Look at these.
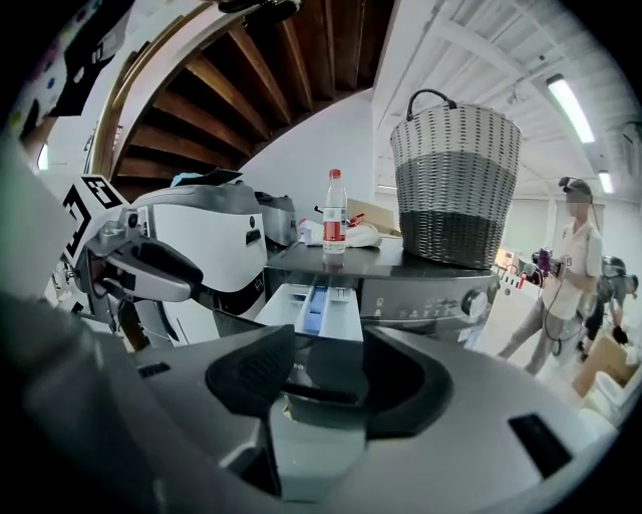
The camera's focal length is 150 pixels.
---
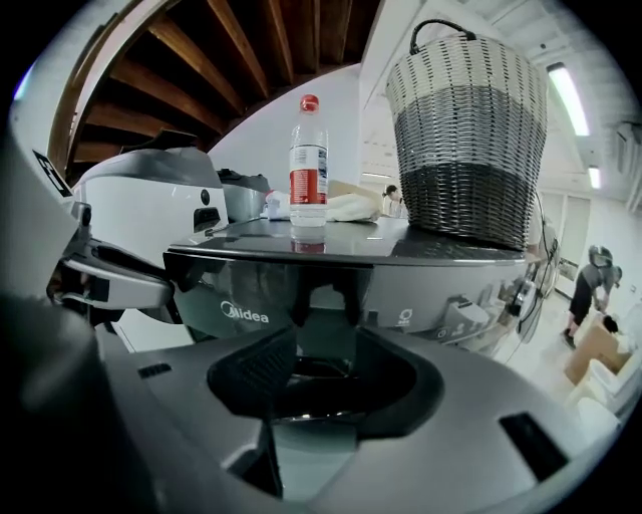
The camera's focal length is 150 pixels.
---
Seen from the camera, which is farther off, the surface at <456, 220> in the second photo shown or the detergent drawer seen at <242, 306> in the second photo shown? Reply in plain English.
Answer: Looks like the surface at <456, 220> in the second photo shown.
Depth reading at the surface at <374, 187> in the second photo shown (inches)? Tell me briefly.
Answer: Somewhere near 186.4 inches.
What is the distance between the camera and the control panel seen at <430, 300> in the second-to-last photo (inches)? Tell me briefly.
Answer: Looks like 10.4 inches.
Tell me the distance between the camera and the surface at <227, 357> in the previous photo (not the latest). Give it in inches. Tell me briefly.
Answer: Around 1.8 inches.
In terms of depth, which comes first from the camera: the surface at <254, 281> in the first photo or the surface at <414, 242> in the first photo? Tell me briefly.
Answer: The surface at <414, 242> in the first photo is nearer.
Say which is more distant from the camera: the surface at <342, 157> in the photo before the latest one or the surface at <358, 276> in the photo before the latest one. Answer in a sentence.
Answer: The surface at <342, 157> in the photo before the latest one is farther.
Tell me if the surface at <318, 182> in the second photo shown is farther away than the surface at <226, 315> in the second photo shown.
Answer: Yes
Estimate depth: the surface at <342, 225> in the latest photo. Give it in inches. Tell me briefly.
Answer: Estimated at 9.1 inches.
